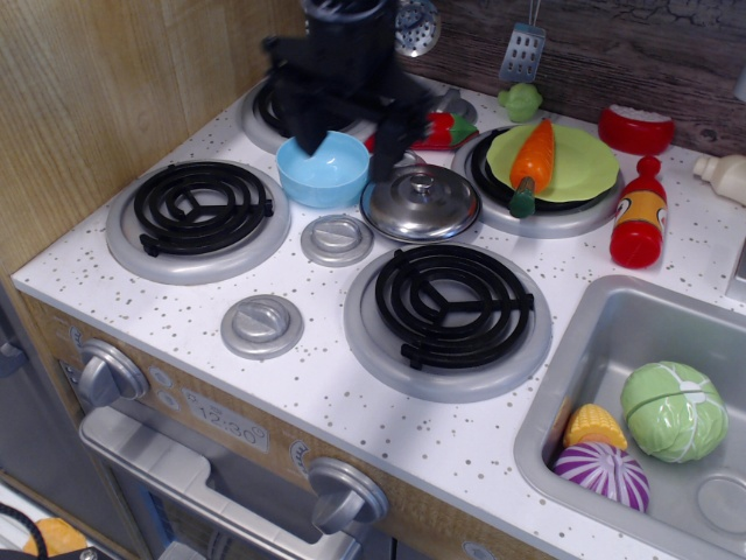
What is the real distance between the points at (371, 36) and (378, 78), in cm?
2.4
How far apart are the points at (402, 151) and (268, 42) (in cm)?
9.7
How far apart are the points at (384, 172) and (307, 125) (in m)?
0.06
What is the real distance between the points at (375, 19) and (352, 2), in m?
0.03
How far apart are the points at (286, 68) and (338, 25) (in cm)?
6.9
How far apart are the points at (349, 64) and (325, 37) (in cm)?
1.7
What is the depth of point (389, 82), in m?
0.37
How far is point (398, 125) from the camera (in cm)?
37.6
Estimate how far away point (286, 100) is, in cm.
40.0
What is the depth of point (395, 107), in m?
0.38
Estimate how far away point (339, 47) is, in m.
0.35
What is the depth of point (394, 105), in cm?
37.9
